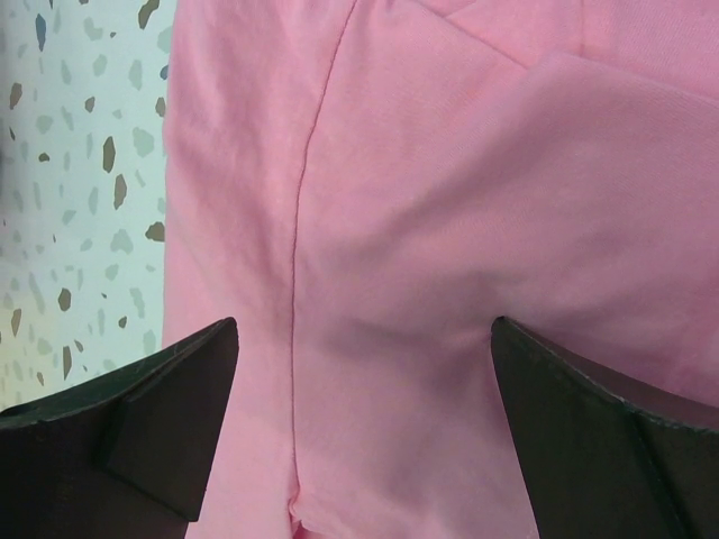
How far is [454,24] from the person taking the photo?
0.485ft

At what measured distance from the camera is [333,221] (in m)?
0.182

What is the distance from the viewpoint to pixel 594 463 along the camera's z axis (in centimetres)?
8.3

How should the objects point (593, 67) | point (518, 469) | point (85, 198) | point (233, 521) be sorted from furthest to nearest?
point (85, 198) → point (233, 521) → point (518, 469) → point (593, 67)

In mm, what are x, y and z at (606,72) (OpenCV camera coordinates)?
(70, -60, 128)

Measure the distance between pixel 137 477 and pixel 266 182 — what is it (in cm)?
13.9

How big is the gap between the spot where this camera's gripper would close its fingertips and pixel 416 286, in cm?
3.0

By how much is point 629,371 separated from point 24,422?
0.148 meters

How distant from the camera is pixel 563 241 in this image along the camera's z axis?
140mm

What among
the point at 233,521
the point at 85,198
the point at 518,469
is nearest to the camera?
the point at 518,469

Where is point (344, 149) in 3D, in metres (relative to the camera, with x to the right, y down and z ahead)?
(-0.010, -0.050, 0.176)

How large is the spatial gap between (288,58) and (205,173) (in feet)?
0.223

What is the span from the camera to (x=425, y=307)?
16.6 cm

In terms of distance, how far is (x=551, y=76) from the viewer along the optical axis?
136mm

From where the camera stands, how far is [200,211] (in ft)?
0.719

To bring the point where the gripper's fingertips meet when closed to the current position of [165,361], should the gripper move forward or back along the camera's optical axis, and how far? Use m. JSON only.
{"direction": "back", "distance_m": 0.047}

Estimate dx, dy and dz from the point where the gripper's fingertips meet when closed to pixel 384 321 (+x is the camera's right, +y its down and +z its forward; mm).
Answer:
(8, 0, 26)

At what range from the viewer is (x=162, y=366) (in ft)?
0.323

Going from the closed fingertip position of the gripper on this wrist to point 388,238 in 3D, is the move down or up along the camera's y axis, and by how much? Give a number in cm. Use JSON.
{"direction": "up", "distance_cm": 3.2}

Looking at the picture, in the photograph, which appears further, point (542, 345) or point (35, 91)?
point (35, 91)

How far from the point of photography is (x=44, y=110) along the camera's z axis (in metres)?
0.284

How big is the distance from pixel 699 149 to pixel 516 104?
53 millimetres

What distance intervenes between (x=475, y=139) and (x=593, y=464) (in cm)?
10.6

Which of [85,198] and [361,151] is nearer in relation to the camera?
[361,151]

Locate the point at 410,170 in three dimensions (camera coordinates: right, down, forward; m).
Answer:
(0.016, -0.039, 0.163)

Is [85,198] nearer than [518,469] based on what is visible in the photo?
No

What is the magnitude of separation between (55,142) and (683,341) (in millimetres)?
348
